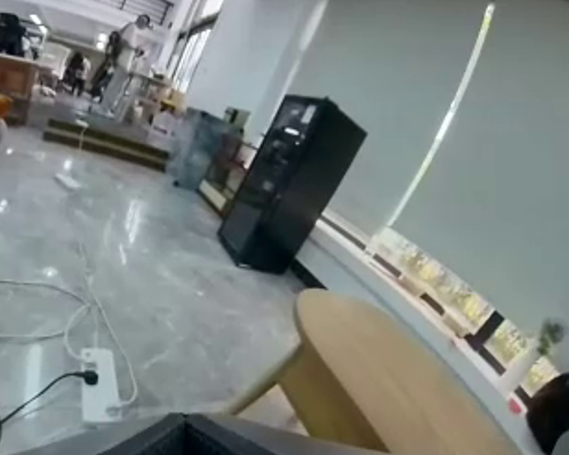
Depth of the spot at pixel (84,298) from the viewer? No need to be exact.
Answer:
The picture puts the spot at pixel (84,298) at a depth of 713 mm.
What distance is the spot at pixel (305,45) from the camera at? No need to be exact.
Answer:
The spot at pixel (305,45) is at a depth of 2838 mm.
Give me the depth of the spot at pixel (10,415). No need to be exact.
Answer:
The distance from the camera to the spot at pixel (10,415) is 288 mm.
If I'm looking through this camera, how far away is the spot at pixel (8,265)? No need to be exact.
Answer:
The spot at pixel (8,265) is at a depth of 612 mm.
